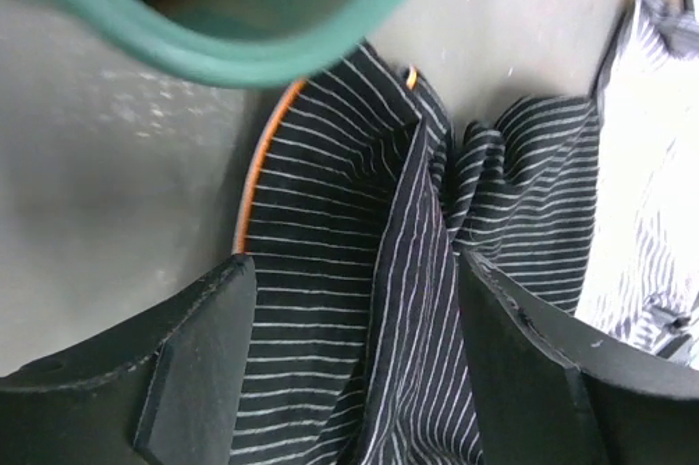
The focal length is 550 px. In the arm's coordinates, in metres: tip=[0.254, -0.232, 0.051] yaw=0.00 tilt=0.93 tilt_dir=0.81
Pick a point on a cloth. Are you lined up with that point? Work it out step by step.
Cloth: pixel (364, 208)
Spot straight below the gripper: (300, 243)
Error right in the image ~ 0.025 m
Error up in the image ~ 0.007 m
Image right, in the arm's axes = (cos(yaw), sin(yaw)) = (cos(0.00), sin(0.00)) = (1.000, 0.000)
Image up, in the arm's axes = (-sin(yaw), cos(yaw)) = (0.000, 1.000)
Move = error right * image right + error up * image up = 0.025 * (1.000, 0.000) + 0.007 * (0.000, 1.000) = (0.025, 0.007) m
New position = tip + move = (0.254, -0.232) + (0.025, 0.007) = (0.279, -0.225) m
Distance to move = sqrt(0.025**2 + 0.007**2) = 0.026 m
Lined up (within 0.02 m)? 0.026 >= 0.02, so no
